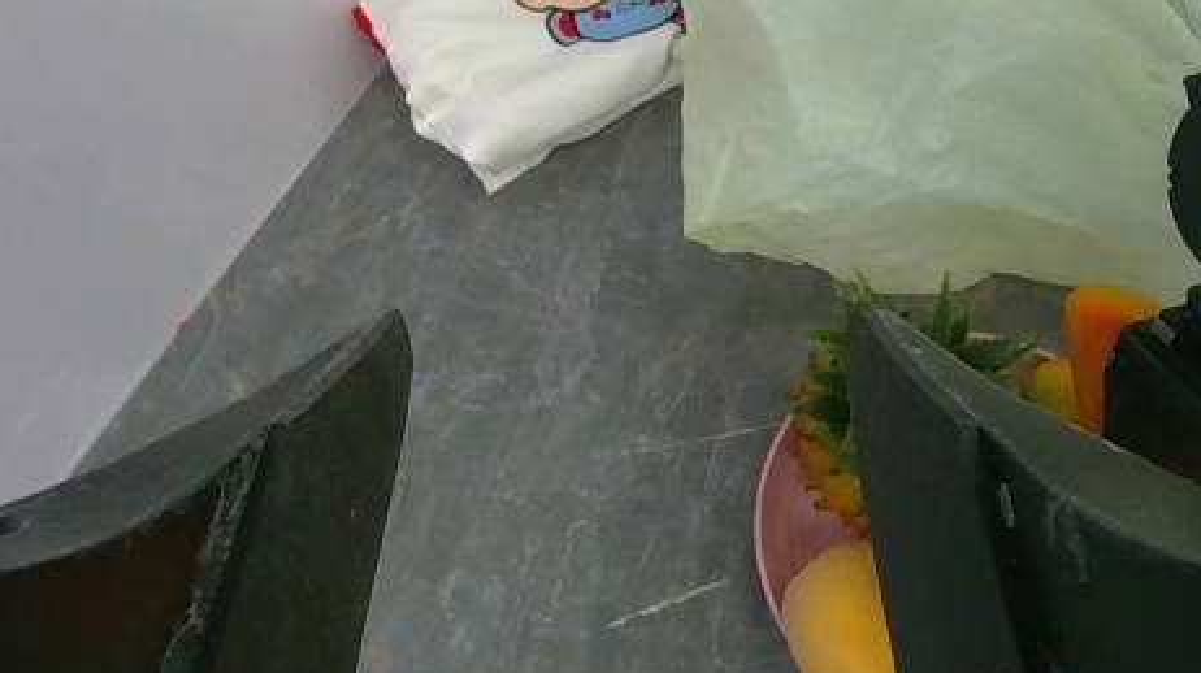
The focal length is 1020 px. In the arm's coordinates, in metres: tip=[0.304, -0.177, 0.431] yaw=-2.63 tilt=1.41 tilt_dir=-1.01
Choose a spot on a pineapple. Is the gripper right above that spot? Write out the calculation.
Pineapple: pixel (825, 450)
Spot straight below the gripper: (886, 658)
Gap right in the picture: about -0.009 m
Gap up in the picture: about 0.075 m
Picture right, in the arm's axes = (cos(yaw), sin(yaw)) = (cos(-2.63), sin(-2.63)) = (-0.872, -0.490)
Picture up, in the arm's axes = (-sin(yaw), cos(yaw)) = (0.490, -0.872)
Move = gap right * picture right + gap up * picture up = -0.009 * (-0.872, -0.490) + 0.075 * (0.490, -0.872) = (0.045, -0.061) m
Target = tip + move = (0.304, -0.177) + (0.045, -0.061) = (0.349, -0.238) m
Distance to move = sqrt(0.045^2 + (-0.061)^2) = 0.076 m
Lined up (within 0.02 m)? 0.076 >= 0.02, so no
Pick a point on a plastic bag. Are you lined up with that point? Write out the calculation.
Plastic bag: pixel (947, 37)
Spot straight below the gripper: (886, 658)
Gap right in the picture: about 0.071 m
Gap up in the picture: about 0.237 m
Picture right, in the arm's axes = (cos(yaw), sin(yaw)) = (cos(-2.63), sin(-2.63)) = (-0.872, -0.490)
Picture up, in the arm's axes = (-sin(yaw), cos(yaw)) = (0.490, -0.872)
Move = gap right * picture right + gap up * picture up = 0.071 * (-0.872, -0.490) + 0.237 * (0.490, -0.872) = (0.054, -0.241) m
Target = tip + move = (0.304, -0.177) + (0.054, -0.241) = (0.358, -0.418) m
Distance to move = sqrt(0.054^2 + (-0.241)^2) = 0.247 m
Lined up (within 0.02 m)? 0.247 >= 0.02, so no
